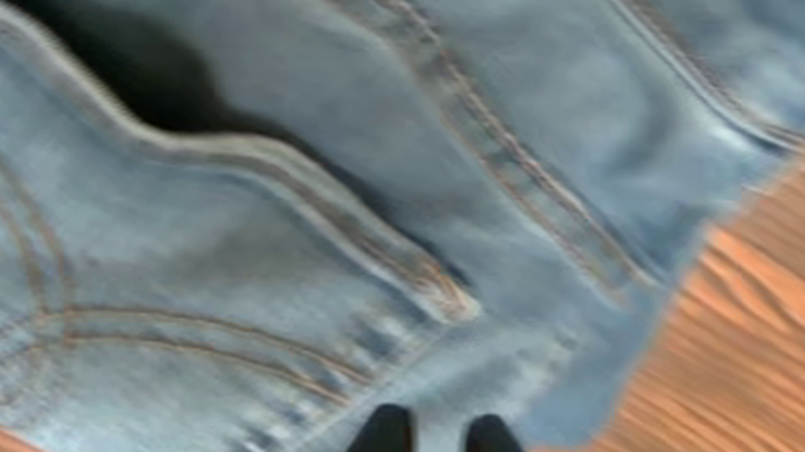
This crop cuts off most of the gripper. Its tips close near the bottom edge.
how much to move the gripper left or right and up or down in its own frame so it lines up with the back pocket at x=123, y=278 It's 8.5 cm to the left and 4.3 cm down in the gripper's frame.
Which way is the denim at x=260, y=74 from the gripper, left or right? Left, judging by the image.
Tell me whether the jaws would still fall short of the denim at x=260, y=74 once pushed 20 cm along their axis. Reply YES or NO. NO
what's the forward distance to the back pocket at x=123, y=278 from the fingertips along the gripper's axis That'd be 10.0 cm.
